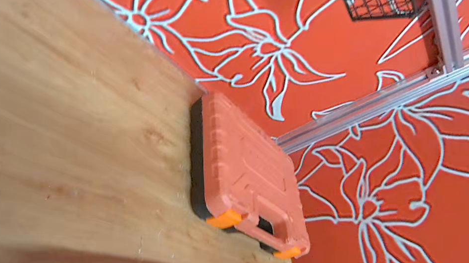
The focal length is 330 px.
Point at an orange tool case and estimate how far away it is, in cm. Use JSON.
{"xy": [244, 194], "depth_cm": 46.1}
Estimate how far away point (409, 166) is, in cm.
64.8
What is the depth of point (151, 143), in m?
0.43
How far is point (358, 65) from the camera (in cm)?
64.8
